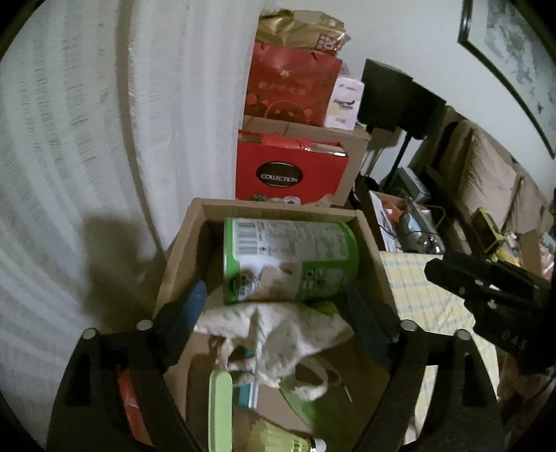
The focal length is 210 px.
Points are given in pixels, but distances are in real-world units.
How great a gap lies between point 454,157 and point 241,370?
1145mm

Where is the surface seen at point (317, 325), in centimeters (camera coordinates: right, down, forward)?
(4.0, 10.0, 19.1)

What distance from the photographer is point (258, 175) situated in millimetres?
524

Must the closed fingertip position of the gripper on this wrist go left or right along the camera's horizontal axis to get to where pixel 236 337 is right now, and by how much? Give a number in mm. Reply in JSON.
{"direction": "left", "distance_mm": 42}

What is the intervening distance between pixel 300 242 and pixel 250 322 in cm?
9.3

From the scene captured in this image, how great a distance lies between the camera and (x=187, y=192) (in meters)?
0.259

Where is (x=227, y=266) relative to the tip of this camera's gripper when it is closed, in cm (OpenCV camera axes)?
(-4.5, 0.5, 5.9)

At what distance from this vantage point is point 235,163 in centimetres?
39.0

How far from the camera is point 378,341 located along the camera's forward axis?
0.231 ft

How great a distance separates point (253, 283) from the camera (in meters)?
0.197

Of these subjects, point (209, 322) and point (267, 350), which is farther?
point (209, 322)

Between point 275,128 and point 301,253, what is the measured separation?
423 mm

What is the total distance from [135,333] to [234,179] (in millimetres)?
374

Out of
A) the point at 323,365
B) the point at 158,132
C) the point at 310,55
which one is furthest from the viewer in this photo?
the point at 310,55

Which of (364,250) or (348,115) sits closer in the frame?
(364,250)

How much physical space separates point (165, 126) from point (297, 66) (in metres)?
0.431

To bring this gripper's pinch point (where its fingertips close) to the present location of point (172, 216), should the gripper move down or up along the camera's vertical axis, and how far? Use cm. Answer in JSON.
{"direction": "up", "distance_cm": 4.3}

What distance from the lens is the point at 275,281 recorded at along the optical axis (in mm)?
202

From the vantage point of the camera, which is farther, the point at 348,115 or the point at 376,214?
the point at 376,214

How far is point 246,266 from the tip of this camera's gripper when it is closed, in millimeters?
69

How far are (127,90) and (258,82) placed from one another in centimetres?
42.7

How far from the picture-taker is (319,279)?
0.701 feet

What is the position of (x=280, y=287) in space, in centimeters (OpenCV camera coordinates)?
(0.4, 6.3, 20.5)

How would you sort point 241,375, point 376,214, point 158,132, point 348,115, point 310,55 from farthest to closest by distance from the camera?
point 376,214 > point 348,115 > point 310,55 > point 241,375 > point 158,132

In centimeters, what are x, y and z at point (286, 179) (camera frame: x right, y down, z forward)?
(2.4, -11.3, 53.7)

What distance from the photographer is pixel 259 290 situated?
200 mm

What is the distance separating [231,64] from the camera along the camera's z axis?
24.5cm
